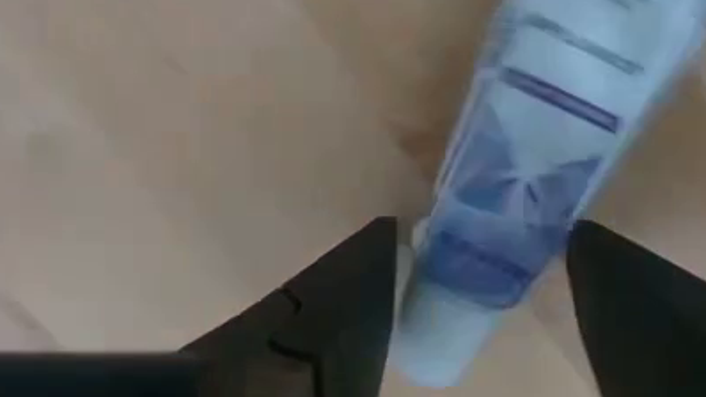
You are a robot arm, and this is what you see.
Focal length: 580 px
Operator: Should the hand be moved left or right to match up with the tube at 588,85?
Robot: right
